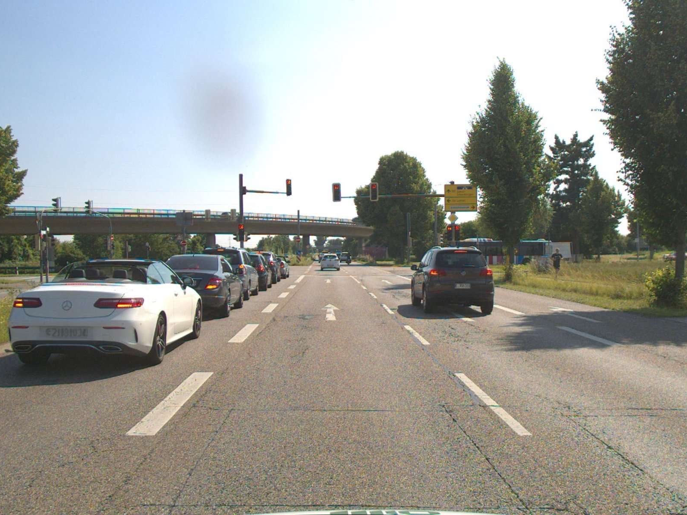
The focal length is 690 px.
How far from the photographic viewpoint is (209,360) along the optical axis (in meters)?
9.76

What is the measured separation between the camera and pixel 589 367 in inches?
374

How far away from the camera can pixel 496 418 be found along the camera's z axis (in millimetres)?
6443

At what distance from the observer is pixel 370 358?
1012 cm

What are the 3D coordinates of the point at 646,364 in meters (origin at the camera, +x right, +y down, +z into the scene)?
(4.28, 1.44, 9.78)

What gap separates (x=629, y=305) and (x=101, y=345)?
16.9 meters

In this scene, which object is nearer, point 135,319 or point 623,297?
point 135,319

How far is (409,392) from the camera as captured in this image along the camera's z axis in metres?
7.61

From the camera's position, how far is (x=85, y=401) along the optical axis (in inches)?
276

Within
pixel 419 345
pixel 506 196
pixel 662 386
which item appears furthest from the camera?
pixel 506 196

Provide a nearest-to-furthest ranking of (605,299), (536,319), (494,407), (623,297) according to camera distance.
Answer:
(494,407)
(536,319)
(605,299)
(623,297)

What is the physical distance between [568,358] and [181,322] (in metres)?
5.84

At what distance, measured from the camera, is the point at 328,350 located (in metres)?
10.8

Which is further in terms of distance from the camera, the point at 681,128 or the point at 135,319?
the point at 681,128

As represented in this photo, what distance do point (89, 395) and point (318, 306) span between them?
40.7 feet

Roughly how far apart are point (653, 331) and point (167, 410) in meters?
10.8

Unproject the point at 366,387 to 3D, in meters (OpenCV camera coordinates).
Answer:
(0.26, 1.41, 7.89)

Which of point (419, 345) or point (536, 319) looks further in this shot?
point (536, 319)

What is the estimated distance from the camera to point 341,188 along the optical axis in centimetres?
5325

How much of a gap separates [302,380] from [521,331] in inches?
270

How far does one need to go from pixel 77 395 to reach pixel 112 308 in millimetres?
1459

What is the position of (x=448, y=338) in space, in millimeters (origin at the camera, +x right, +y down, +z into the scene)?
(1905, 1405, 12577)

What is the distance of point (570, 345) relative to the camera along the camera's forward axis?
38.6 feet
